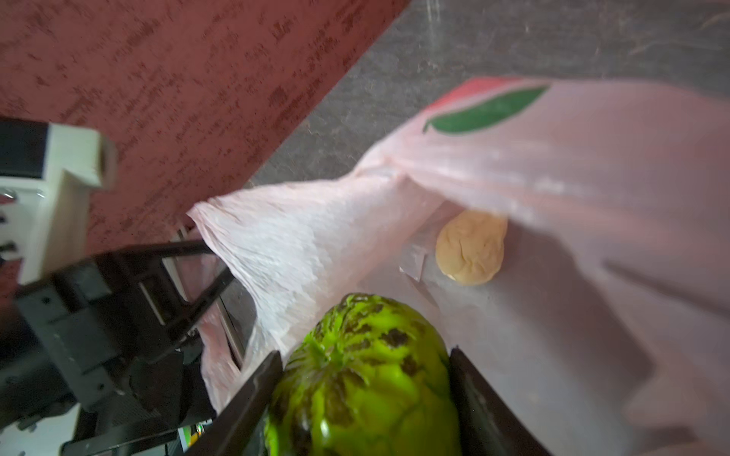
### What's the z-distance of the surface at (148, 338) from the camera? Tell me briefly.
It's roughly 15.2 centimeters from the lens.

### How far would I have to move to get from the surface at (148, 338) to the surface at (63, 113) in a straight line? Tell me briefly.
It comes to 38.3 centimeters.

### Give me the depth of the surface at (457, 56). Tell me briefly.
The camera is 42.1 centimeters from the surface at (457, 56).

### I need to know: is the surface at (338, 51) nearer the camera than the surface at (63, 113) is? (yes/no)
No.

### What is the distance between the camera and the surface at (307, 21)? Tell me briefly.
Maybe 46.7 centimeters.

